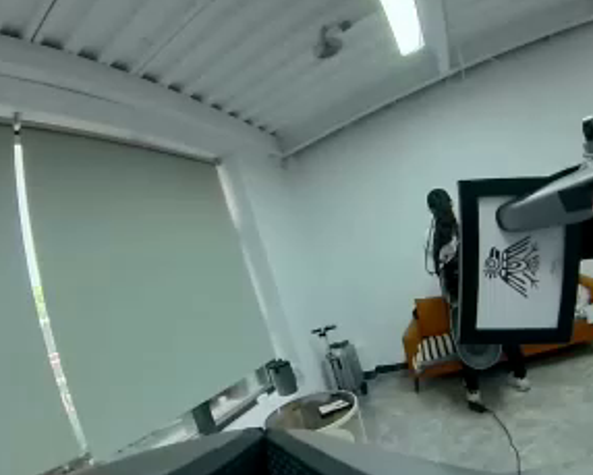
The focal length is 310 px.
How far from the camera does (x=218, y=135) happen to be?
2.638m

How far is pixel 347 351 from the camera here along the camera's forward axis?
2817mm

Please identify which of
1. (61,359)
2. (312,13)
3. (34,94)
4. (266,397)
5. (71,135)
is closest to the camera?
(61,359)

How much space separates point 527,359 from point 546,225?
2.974m

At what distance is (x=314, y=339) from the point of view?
9.493ft

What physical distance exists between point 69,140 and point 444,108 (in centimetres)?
323.4

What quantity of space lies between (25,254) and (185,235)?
3.708 ft

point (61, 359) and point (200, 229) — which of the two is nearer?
point (61, 359)

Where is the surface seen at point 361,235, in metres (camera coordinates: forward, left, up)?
(3.375, -0.703, 0.029)

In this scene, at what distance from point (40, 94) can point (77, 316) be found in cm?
126.4

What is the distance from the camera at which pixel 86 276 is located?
146.7 cm

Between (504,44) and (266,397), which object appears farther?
(504,44)

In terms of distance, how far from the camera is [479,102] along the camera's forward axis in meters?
2.828

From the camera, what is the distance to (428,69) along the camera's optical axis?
286.4 cm

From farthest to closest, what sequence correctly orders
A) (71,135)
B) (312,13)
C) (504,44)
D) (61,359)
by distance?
(504,44), (312,13), (71,135), (61,359)

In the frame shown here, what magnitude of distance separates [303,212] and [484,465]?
9.652ft

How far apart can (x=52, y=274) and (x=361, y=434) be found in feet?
6.489

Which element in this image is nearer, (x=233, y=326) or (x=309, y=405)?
(x=309, y=405)

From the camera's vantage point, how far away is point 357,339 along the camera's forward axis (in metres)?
3.391

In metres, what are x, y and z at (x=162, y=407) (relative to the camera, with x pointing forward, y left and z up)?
(1.548, 0.772, -0.979)

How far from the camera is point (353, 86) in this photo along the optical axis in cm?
303.1

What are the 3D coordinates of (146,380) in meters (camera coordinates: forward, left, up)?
(1.533, 0.850, -0.801)

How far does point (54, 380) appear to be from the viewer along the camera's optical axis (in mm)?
1124
